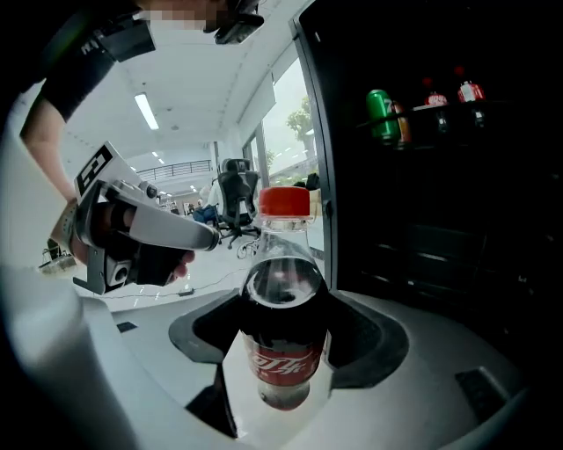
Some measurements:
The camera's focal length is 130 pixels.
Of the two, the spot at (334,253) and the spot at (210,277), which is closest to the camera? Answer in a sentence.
Looking at the spot at (334,253) and the spot at (210,277), the camera sits closer to the spot at (334,253).
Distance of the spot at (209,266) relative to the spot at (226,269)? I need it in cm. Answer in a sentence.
Between the spot at (226,269) and the spot at (209,266), the distance is 22.0 centimeters.
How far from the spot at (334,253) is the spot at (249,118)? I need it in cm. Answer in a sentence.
The actual distance between the spot at (249,118) and the spot at (334,253) is close to 284.9 centimeters.
